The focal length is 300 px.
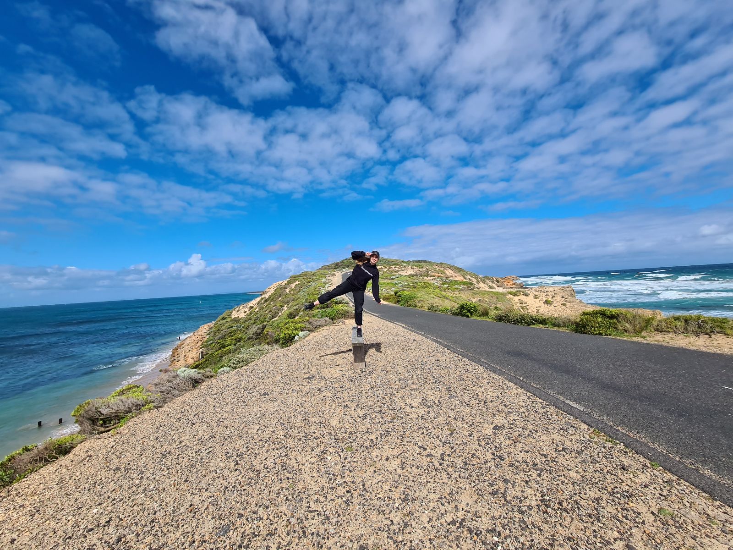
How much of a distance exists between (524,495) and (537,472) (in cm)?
39

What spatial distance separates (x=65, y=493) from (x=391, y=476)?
387 cm

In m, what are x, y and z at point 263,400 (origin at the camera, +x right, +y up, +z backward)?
(-1.86, -2.28, -5.47)

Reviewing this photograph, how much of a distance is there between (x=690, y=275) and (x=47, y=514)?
339ft

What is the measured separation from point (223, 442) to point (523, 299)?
103 ft

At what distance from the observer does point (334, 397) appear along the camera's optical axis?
5266 millimetres

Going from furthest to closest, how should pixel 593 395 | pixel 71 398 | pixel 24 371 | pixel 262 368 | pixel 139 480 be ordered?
1. pixel 24 371
2. pixel 71 398
3. pixel 262 368
4. pixel 593 395
5. pixel 139 480

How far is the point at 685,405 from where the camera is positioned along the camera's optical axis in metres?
4.17

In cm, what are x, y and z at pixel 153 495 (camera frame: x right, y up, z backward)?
(-227, -234, -322)

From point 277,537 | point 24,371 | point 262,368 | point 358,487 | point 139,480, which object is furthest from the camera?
point 24,371

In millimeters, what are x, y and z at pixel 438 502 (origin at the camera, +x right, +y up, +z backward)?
(643, -2021, -2691)

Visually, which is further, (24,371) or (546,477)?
(24,371)

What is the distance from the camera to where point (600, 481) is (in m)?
2.75

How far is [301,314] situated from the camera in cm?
1759

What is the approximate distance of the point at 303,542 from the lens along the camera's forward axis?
2420 mm

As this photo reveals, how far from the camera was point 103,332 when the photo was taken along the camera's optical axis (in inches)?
1827

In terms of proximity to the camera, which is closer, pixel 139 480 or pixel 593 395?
pixel 139 480

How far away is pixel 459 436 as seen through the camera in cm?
369

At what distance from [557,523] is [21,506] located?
561 centimetres

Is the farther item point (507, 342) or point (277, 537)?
point (507, 342)

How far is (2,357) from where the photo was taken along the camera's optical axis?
99.2ft

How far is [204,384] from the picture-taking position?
23.5ft

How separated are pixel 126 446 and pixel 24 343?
179 feet
